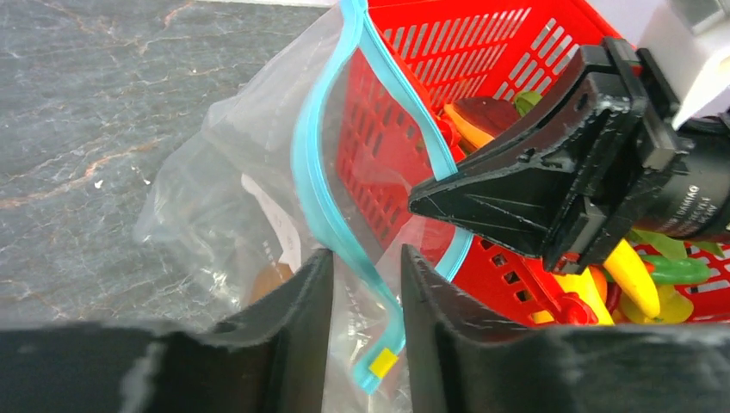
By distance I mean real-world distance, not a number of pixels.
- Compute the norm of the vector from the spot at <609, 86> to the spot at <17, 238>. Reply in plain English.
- The distance of the spot at <609, 86> from the spot at <17, 238> is about 49.9 centimeters.
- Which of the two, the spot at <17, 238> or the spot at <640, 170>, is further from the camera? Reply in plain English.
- Between the spot at <17, 238> and the spot at <640, 170>, the one lying at greater depth is the spot at <17, 238>.
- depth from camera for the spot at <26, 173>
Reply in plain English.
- The spot at <26, 173> sits 39.4 centimeters from the camera.
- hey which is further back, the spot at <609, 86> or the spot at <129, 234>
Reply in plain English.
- In terms of distance to the camera, between the spot at <609, 86> and the spot at <129, 234> the larger belongs to the spot at <129, 234>.
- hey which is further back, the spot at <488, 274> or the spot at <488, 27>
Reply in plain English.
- Between the spot at <488, 274> and the spot at <488, 27>, the object deeper in the scene is the spot at <488, 27>.
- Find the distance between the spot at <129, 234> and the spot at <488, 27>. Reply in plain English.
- In the real scene, the spot at <129, 234> and the spot at <488, 27> are separated by 47.2 centimeters, point to point.
